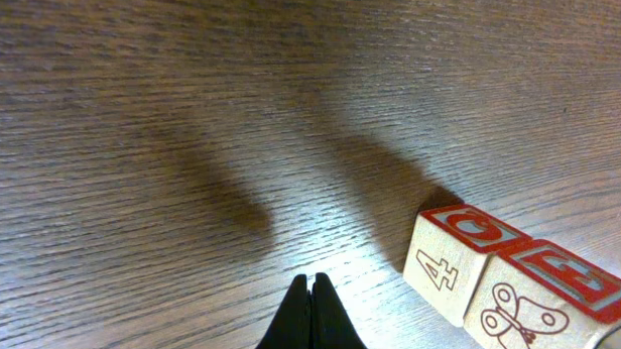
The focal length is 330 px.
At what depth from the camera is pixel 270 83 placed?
0.275 ft

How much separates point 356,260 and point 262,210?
45mm

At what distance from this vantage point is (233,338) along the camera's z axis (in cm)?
11.0

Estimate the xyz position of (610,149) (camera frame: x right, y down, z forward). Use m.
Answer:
(0.164, -0.013, 0.174)

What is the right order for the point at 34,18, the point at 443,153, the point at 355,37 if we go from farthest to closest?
the point at 443,153 > the point at 355,37 > the point at 34,18

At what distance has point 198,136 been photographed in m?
0.081

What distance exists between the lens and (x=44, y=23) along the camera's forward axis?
2.43 inches

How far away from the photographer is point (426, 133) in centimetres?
11.3

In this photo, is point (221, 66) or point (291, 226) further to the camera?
point (291, 226)

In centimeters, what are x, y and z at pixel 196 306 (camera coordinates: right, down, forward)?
(-3.5, 4.0, 9.9)

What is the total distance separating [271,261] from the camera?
0.344ft

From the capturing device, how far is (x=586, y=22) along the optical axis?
0.419 ft

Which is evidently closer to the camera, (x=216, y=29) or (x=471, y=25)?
(x=216, y=29)

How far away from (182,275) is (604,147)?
8.40 inches

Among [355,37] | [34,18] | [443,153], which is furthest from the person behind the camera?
[443,153]

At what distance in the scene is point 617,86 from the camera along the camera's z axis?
0.154 metres

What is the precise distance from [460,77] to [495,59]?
0.017 meters

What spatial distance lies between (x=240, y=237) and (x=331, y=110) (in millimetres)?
45

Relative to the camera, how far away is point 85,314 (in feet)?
0.280

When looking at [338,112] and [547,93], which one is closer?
[338,112]

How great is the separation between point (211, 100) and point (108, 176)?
0.029m

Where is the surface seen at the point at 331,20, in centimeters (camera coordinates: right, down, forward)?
(0.5, -4.0, 8.5)

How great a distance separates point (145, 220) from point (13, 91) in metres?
0.037
